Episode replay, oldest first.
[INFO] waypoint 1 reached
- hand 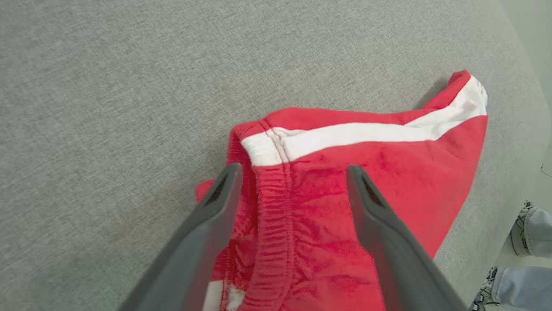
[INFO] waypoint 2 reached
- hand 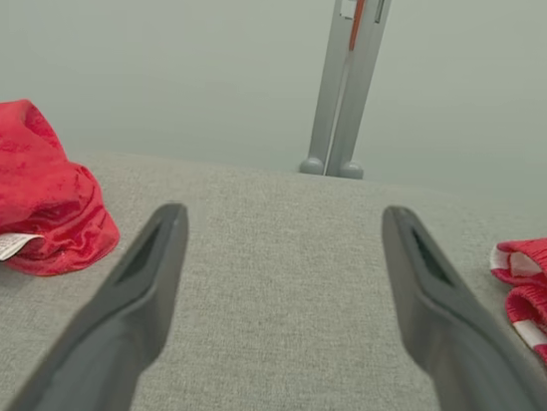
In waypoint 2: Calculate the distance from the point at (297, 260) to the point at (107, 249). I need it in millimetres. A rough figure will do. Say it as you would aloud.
One hundred twenty-eight millimetres

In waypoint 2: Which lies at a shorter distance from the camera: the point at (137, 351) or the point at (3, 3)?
The point at (137, 351)

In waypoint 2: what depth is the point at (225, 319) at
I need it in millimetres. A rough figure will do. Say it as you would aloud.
Two hundred eighty-three millimetres

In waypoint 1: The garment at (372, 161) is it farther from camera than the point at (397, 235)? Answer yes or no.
Yes

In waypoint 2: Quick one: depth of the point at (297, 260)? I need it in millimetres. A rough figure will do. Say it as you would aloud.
Three hundred thirty-eight millimetres

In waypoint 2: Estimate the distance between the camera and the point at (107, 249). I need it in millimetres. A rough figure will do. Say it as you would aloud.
Three hundred twenty millimetres

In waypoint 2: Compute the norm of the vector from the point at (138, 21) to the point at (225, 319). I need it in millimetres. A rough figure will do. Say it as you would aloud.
Five hundred forty-seven millimetres

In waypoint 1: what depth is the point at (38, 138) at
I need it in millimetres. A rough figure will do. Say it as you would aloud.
One hundred forty-two millimetres

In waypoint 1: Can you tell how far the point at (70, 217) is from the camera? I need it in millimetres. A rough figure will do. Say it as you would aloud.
One hundred thirty-nine millimetres

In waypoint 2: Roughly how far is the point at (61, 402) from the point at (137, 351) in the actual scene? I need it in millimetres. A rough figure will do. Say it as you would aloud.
Seventeen millimetres

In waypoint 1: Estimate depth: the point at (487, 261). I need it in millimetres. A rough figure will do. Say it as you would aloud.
Two hundred seventy-seven millimetres

